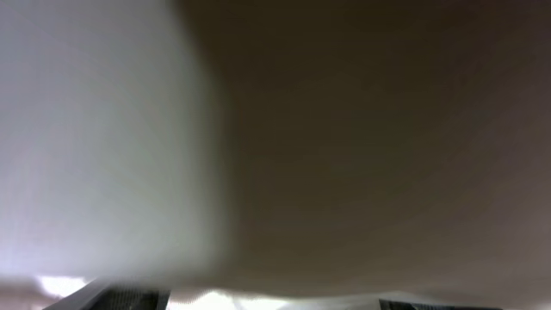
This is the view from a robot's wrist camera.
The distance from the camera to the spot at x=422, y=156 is 8.3 cm.
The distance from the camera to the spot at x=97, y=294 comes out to 5.9 cm.
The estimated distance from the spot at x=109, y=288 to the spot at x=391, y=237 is 8.0 cm.
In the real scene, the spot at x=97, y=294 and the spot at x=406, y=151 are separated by 8.7 cm, point to point.
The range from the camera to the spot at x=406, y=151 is 8.4 cm.
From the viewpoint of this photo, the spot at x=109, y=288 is 6.1 cm away.
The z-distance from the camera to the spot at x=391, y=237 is 9.1 cm.
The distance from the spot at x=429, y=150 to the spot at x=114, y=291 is 9.1 cm.
